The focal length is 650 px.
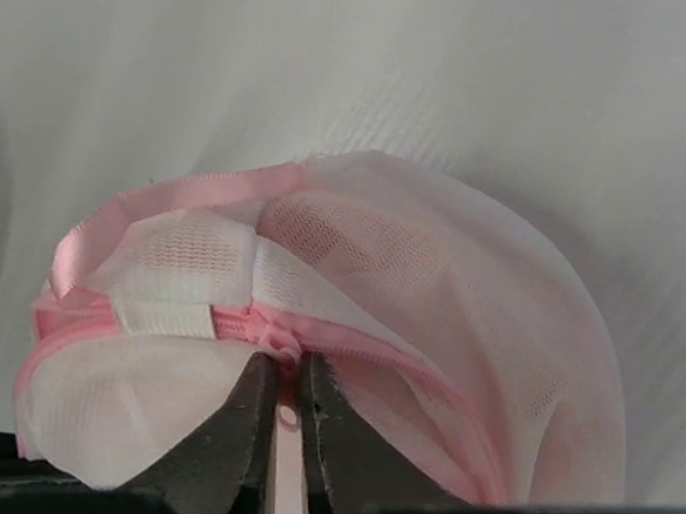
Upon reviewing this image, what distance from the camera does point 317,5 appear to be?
25.3 centimetres

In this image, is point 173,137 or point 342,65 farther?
point 173,137

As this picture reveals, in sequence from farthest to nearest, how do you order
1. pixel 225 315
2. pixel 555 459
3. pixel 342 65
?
pixel 342 65, pixel 555 459, pixel 225 315

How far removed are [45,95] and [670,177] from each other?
0.283m

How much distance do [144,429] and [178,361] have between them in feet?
0.095

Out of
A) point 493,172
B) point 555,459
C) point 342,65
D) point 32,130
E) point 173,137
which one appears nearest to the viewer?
point 555,459

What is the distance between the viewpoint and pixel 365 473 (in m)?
0.081

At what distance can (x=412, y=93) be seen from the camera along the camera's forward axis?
236mm

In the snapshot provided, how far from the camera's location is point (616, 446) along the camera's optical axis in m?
0.199

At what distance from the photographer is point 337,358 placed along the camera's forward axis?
146mm

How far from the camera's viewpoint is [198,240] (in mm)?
150

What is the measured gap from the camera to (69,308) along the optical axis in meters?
0.162

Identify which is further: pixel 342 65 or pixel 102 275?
pixel 342 65

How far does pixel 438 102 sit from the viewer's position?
0.231 m

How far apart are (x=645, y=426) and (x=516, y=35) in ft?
0.429

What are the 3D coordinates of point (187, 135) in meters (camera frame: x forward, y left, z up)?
(0.283, 0.068, 0.053)

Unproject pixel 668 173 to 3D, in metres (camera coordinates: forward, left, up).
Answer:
(0.200, -0.097, 0.025)

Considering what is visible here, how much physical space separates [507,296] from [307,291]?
0.273 ft

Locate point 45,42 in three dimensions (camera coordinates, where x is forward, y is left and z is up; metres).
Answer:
(0.324, 0.150, 0.109)

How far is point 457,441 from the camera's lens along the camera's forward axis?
6.19 inches

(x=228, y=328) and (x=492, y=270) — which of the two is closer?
(x=228, y=328)

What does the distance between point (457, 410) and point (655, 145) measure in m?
0.106

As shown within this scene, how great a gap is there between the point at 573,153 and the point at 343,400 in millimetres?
137
